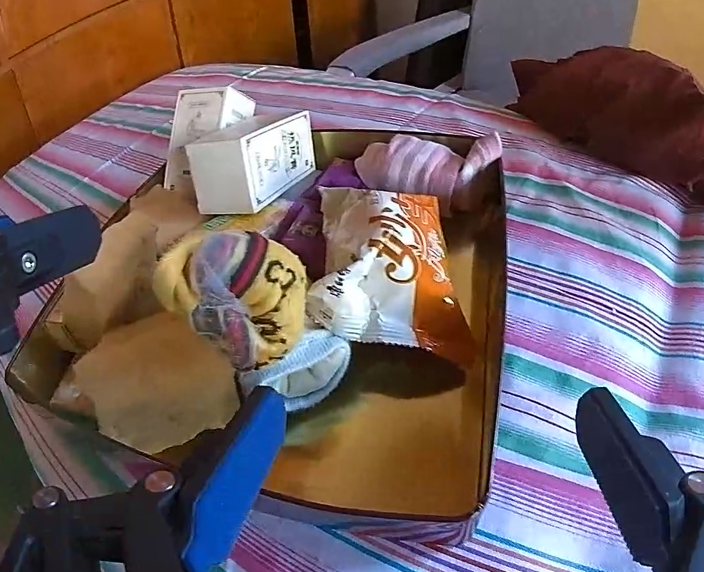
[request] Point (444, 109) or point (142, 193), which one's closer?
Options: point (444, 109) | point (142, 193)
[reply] point (142, 193)
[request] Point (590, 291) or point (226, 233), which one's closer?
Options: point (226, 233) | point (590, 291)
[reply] point (226, 233)
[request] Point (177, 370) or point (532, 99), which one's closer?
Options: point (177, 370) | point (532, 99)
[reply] point (177, 370)
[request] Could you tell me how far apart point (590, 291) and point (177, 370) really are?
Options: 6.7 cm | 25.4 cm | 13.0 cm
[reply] 25.4 cm
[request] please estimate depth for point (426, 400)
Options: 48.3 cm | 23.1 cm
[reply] 23.1 cm
